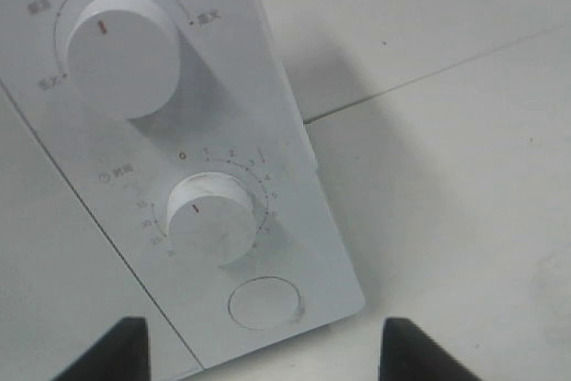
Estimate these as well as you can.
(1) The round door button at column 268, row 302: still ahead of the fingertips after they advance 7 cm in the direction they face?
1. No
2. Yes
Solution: 2.
